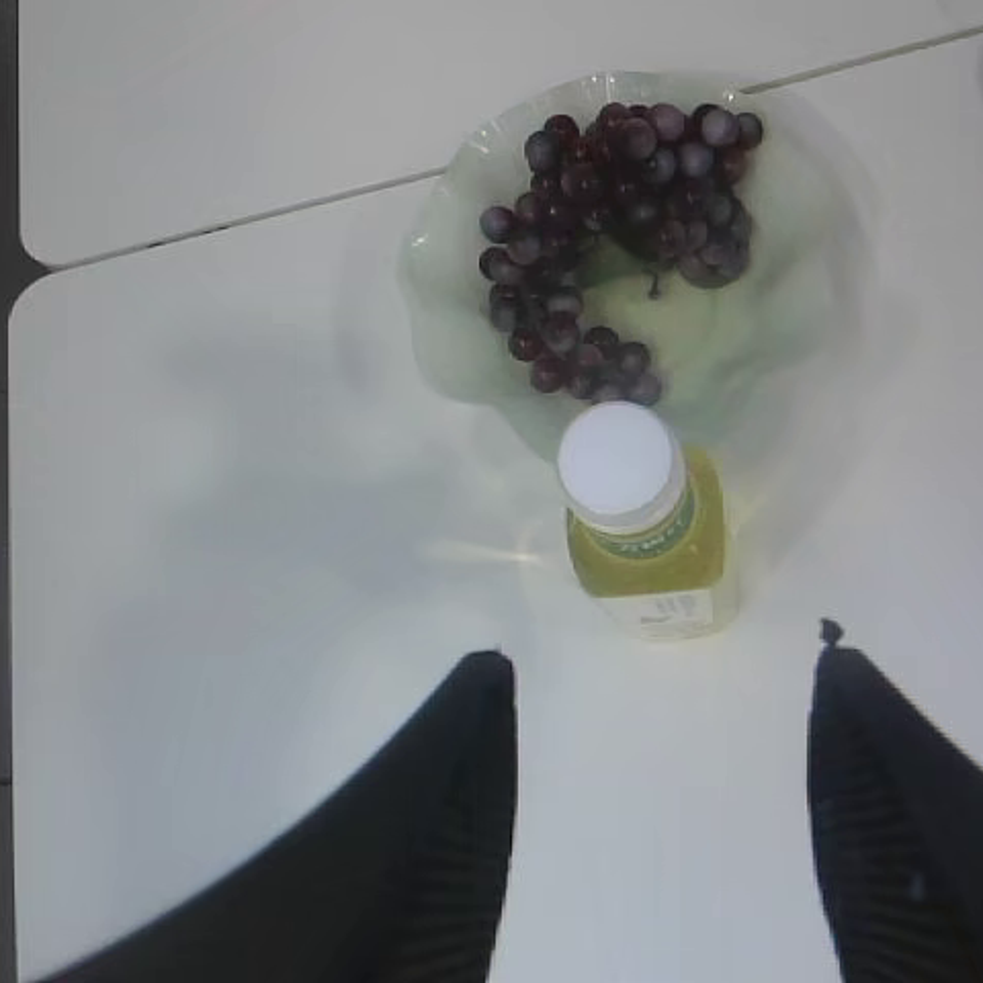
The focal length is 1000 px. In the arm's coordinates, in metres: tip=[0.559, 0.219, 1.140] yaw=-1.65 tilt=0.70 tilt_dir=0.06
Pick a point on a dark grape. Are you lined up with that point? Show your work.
Dark grape: pixel (498, 224)
Going straight down, the gripper lands at: (741, 781)
Gap right in the image ≈ -0.116 m
Gap up in the image ≈ 0.272 m
Image right, in the arm's axes = (cos(yaw), sin(yaw)) = (cos(-1.65), sin(-1.65)) = (-0.079, -0.997)
Image up, in the arm's axes = (-sin(yaw), cos(yaw)) = (0.997, -0.079)
Move = gap right * image right + gap up * image up = -0.116 * (-0.079, -0.997) + 0.272 * (0.997, -0.079) = (0.280, 0.094) m
New position = tip + move = (0.559, 0.219) + (0.280, 0.094) = (0.839, 0.313) m
Distance to move = sqrt(0.280^2 + 0.094^2) = 0.295 m
Lined up (within 0.02 m)? 0.295 >= 0.02, so no
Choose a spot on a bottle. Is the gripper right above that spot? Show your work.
Bottle: pixel (648, 531)
Going straight down, the gripper lands at: (741, 781)
Gap right in the image ≈ -0.024 m
Gap up in the image ≈ 0.075 m
Image right, in the arm's axes = (cos(yaw), sin(yaw)) = (cos(-1.65), sin(-1.65)) = (-0.079, -0.997)
Image up, in the arm's axes = (-sin(yaw), cos(yaw)) = (0.997, -0.079)
Move = gap right * image right + gap up * image up = -0.024 * (-0.079, -0.997) + 0.075 * (0.997, -0.079) = (0.077, 0.018) m
New position = tip + move = (0.559, 0.219) + (0.077, 0.018) = (0.636, 0.237) m
Distance to move = sqrt(0.077^2 + 0.018^2) = 0.079 m
Lined up (within 0.02 m)? 0.079 >= 0.02, so no
